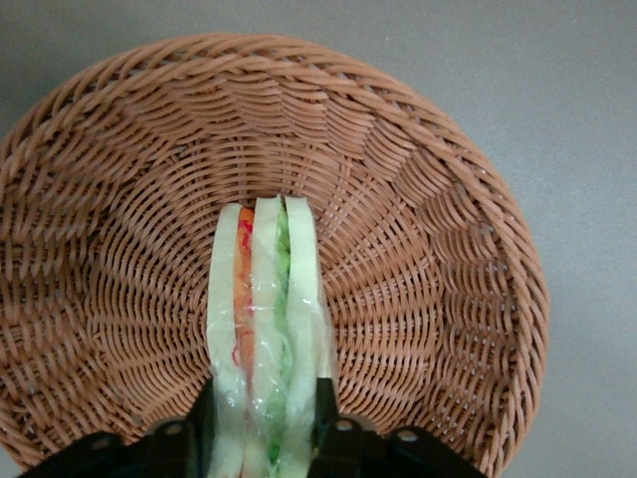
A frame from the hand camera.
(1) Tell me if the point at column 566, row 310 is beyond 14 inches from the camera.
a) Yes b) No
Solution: b
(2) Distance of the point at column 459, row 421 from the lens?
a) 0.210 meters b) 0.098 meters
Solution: a
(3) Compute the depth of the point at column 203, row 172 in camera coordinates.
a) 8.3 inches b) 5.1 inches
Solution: a
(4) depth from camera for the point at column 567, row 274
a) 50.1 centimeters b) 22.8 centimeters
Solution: b
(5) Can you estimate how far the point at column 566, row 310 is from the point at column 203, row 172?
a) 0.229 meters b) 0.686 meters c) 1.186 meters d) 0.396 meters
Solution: a
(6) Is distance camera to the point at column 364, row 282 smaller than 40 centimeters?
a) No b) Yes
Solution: b
